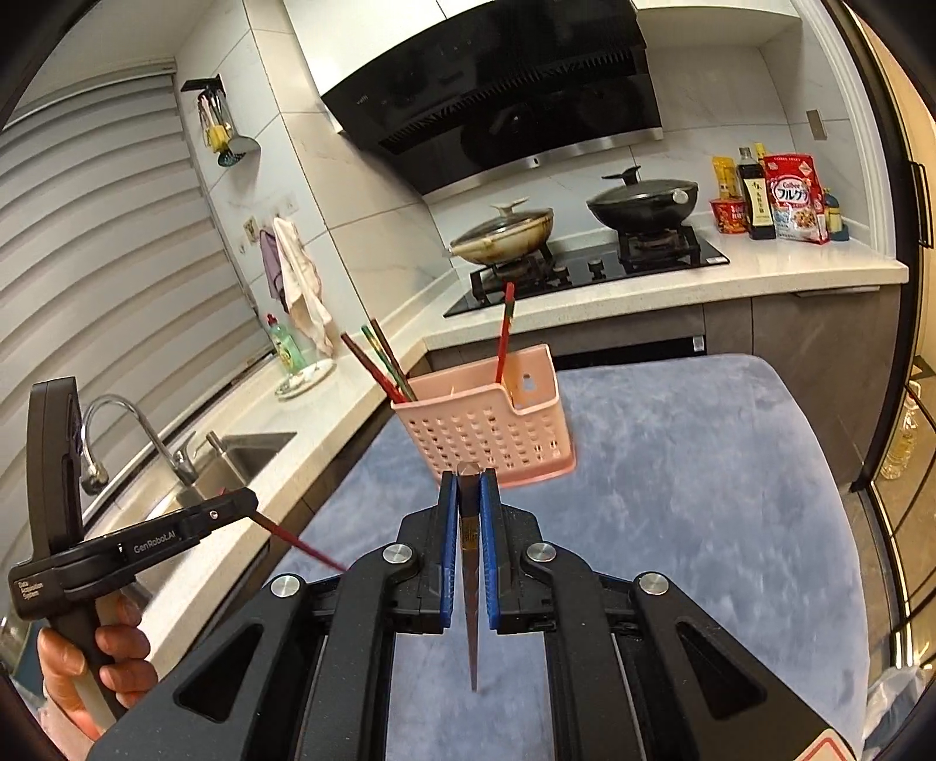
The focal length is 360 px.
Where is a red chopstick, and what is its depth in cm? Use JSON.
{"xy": [381, 379], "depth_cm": 41.4}
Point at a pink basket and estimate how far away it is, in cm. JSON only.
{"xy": [463, 418], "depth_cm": 39.6}
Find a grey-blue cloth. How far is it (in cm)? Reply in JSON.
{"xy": [700, 479], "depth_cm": 33.0}
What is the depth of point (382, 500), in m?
0.496
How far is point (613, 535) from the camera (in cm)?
32.4
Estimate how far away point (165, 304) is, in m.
0.785
